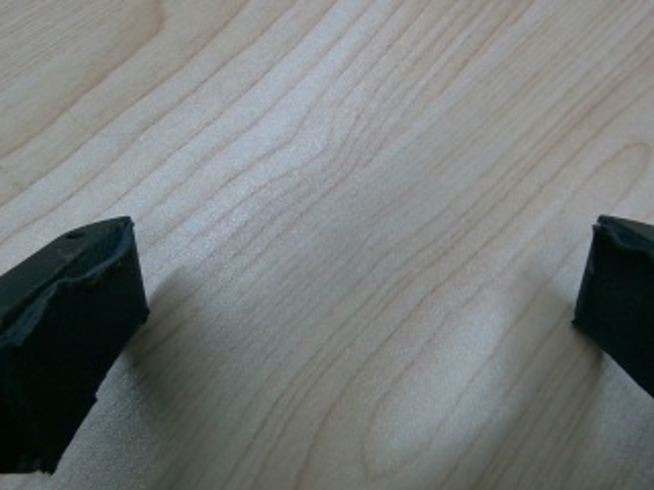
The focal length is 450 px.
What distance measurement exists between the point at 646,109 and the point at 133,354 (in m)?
0.149

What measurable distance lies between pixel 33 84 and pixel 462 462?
0.491ft

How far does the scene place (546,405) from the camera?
0.096m

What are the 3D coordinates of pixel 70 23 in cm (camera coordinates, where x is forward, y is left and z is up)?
(13.5, 7.9, 6.8)

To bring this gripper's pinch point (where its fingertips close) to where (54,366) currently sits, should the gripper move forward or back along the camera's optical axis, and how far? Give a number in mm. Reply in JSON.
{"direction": "back", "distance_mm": 44}

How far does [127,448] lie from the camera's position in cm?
9.4

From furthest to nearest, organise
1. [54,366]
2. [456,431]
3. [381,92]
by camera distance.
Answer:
[381,92]
[456,431]
[54,366]

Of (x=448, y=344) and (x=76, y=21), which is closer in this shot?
(x=448, y=344)

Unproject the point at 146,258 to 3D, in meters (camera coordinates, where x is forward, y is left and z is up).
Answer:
(0.109, 0.044, -0.003)

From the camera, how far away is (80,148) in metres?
0.120

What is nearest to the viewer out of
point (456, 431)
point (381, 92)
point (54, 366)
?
point (54, 366)

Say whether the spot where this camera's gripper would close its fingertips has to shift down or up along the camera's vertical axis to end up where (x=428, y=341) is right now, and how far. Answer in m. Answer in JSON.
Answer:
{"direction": "down", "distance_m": 0.027}

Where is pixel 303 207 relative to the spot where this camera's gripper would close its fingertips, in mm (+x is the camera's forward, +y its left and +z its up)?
(5, 11, 5)

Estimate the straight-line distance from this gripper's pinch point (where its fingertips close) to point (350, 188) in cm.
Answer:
1.2

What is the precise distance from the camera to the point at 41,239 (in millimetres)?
111

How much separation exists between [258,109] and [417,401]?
8.6cm

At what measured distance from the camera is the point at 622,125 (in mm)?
121

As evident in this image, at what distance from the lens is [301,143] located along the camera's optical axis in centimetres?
12.0

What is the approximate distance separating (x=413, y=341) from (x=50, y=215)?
0.096 metres

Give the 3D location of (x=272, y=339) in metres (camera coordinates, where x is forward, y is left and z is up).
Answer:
(0.101, 0.012, -0.022)

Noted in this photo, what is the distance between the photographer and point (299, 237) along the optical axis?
0.361ft

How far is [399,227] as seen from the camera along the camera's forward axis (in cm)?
11.1

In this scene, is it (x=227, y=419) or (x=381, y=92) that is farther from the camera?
(x=381, y=92)

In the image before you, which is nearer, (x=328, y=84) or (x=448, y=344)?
(x=448, y=344)

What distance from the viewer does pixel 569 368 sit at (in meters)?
0.098
